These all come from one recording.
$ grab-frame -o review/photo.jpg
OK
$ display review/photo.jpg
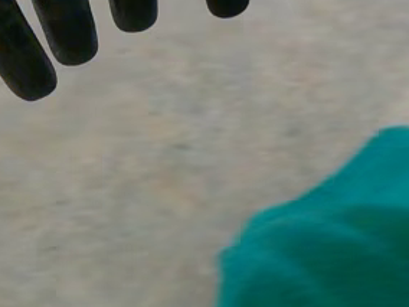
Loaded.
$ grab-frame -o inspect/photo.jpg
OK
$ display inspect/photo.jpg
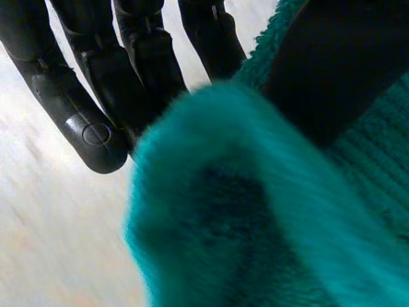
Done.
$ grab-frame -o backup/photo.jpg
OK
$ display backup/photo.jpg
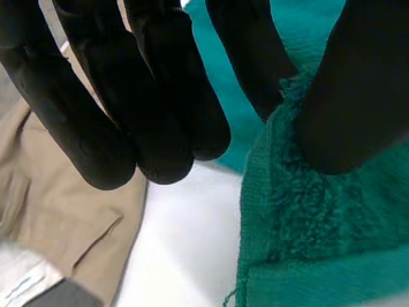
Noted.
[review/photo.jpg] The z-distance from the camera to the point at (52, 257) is 16.8 in.
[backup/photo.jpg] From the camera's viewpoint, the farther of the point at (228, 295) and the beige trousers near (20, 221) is the beige trousers near (20, 221).
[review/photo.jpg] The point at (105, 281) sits 17.1 in from the camera.
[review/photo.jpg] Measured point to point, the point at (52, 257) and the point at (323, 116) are 9.9 in apart.
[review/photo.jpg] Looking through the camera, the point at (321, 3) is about 19.8 in away.
